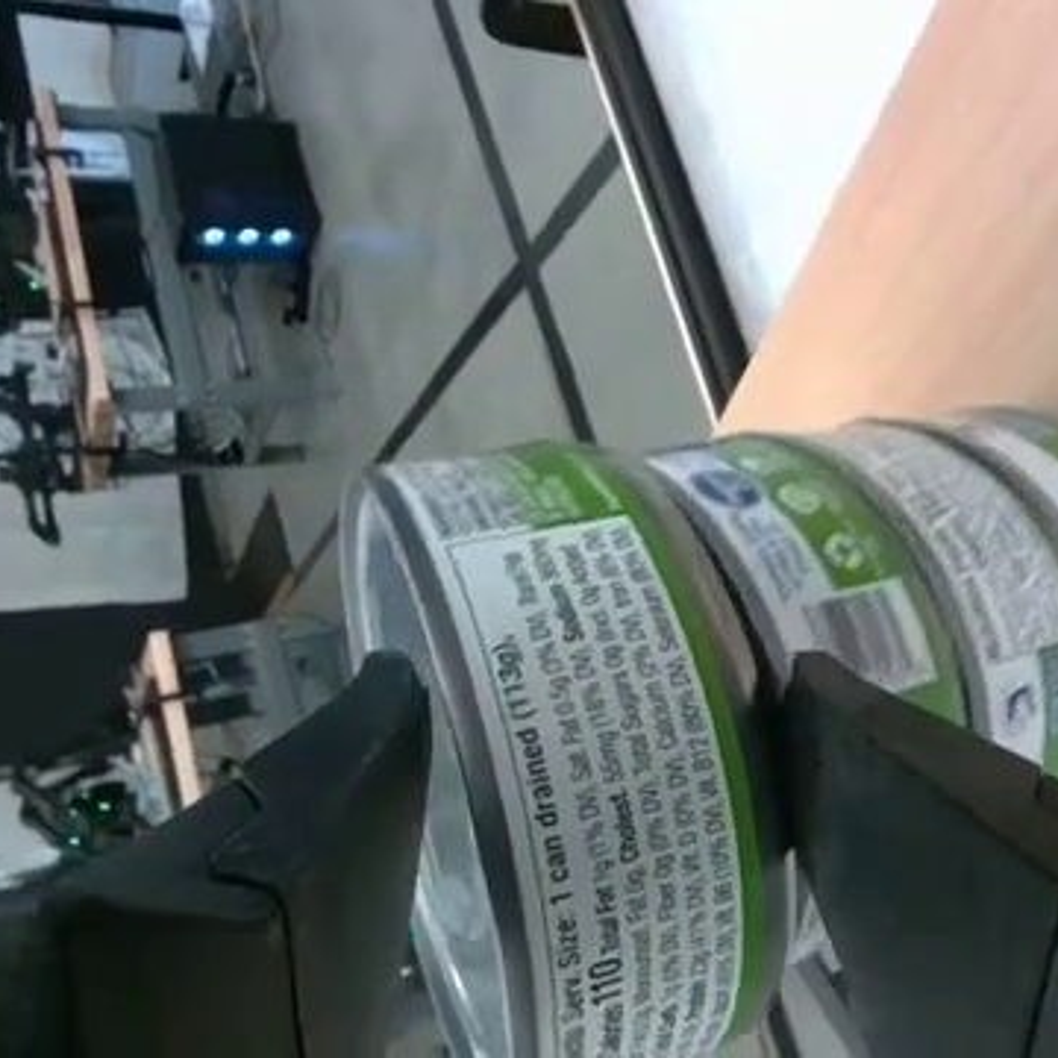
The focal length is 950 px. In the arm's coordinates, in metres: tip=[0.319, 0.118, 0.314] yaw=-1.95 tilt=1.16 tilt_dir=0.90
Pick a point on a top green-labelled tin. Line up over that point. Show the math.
Top green-labelled tin: at (562, 736)
Where the gripper would land: (1026, 651)
Offset right in the picture ≈ 0.009 m (as if seen from straight overhead; perspective puts the point's pixel left of the landing spot)
Offset up in the picture ≈ -0.001 m
Picture right, in the arm's axes = (cos(yaw), sin(yaw)) = (cos(-1.95), sin(-1.95)) = (-0.370, -0.929)
Picture up, in the arm's axes = (-sin(yaw), cos(yaw)) = (0.929, -0.370)
Move = offset right × picture right + offset up × picture up = 0.009 × (-0.370, -0.929) + (-0.001) × (0.929, -0.370) = (-0.004, -0.008) m
Goal = tip + move = (0.319, 0.118) + (-0.004, -0.008) = (0.315, 0.110) m
Length of the move = √((-0.004)² + (-0.008)²) = 0.009 m
Lined up before the move (within 0.02 m)? 0.009 < 0.02, so yes
